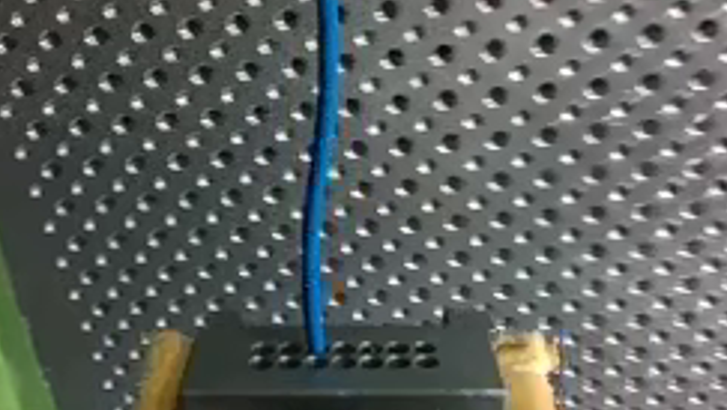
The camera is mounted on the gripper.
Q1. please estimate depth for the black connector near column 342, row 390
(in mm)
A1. I'd say 111 mm.

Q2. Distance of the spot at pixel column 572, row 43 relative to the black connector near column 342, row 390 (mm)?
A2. approx 274 mm

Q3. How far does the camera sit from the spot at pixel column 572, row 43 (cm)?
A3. The camera is 35.8 cm from the spot at pixel column 572, row 43.

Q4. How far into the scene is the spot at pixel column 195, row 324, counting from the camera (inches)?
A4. Depth: 17.6 in.

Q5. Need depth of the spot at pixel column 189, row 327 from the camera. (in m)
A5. Around 0.448 m.

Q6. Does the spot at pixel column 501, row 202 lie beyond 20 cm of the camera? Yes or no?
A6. yes

